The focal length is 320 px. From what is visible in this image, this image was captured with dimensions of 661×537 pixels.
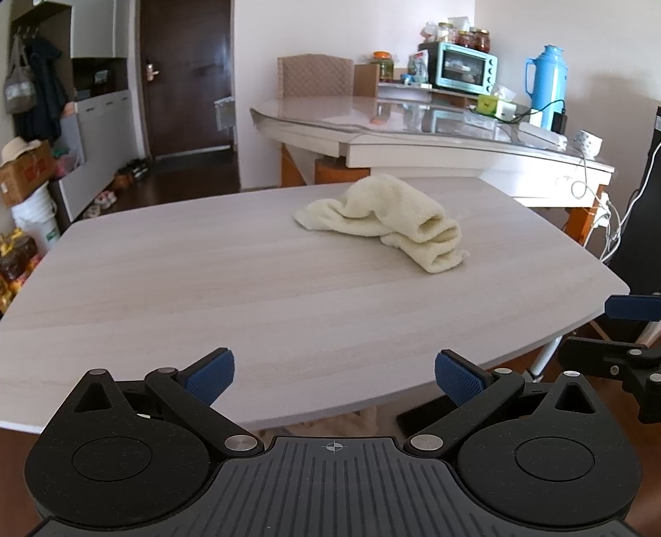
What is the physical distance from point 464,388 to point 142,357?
0.225m

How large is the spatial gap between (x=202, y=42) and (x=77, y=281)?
3.426 metres

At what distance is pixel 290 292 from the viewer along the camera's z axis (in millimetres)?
280

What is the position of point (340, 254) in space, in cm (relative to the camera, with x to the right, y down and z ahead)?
(1.0, -1.5, 33.3)

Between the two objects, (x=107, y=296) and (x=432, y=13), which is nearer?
(x=107, y=296)

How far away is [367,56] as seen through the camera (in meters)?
1.631

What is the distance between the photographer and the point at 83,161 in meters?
1.700

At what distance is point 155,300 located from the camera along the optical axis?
0.266 meters

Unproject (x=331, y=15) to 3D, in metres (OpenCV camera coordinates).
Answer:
(0.002, -1.518, 1.446)

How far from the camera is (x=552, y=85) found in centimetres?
73.8

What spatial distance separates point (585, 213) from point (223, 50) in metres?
3.411

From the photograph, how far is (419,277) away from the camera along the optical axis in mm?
302

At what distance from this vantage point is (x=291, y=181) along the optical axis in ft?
3.851

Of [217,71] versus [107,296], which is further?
[217,71]

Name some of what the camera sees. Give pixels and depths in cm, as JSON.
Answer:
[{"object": "cream towel", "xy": [388, 220], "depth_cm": 32.6}, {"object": "desk", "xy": [205, 292], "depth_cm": 27.8}]

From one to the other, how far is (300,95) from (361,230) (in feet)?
5.003

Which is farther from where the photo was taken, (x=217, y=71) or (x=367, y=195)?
(x=217, y=71)

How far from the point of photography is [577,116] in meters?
1.015
